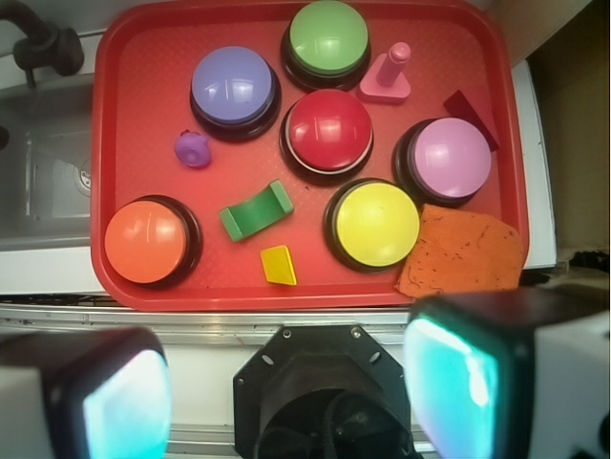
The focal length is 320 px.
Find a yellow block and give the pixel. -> [279, 265]
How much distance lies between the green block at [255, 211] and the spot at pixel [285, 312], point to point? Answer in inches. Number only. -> 3.8
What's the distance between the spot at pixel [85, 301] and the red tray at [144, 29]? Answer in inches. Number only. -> 11.0
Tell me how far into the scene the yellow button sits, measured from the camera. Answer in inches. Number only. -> 10.4
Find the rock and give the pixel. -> No rock visible.
